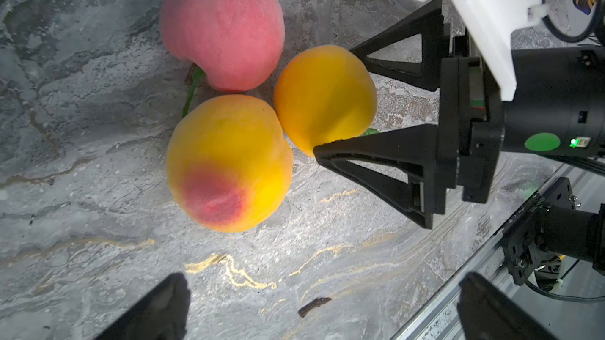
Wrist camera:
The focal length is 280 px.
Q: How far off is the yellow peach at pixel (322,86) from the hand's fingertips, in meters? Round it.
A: ~0.12 meters
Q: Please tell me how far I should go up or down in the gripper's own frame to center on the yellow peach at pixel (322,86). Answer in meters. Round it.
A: up: 0.03 meters
